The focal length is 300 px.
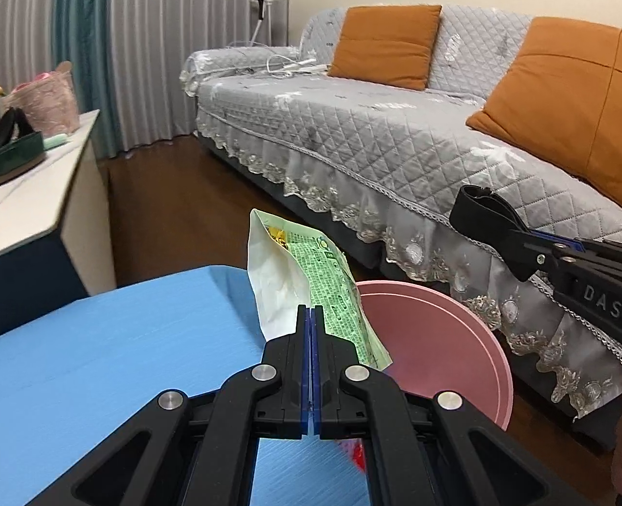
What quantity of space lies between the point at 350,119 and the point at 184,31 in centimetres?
175.1

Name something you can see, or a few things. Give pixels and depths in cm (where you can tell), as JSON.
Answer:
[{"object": "pink bin", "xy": [432, 340], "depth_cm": 35.0}, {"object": "blue table", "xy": [69, 384]}]

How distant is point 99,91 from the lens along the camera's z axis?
1.302 metres

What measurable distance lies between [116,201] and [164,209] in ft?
1.020

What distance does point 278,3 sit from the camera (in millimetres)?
1608

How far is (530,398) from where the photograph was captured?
0.445 meters

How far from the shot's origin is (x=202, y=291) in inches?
11.24

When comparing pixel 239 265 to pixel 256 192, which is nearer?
pixel 239 265

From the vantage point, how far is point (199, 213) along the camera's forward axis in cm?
102.7

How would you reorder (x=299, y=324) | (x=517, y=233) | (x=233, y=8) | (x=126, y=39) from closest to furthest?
1. (x=299, y=324)
2. (x=517, y=233)
3. (x=126, y=39)
4. (x=233, y=8)

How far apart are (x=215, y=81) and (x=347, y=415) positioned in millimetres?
1477

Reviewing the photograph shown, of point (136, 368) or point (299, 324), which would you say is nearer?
point (299, 324)

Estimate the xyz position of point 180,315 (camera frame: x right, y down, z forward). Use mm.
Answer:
(-122, 60, 258)

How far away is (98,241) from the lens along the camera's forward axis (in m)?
0.417

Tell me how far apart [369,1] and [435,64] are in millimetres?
649

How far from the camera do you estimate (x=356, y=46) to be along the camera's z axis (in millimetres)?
1066

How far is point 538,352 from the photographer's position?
14.95 inches

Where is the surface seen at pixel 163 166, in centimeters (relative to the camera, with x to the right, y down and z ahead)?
(-80.1, -46.0, 142.6)
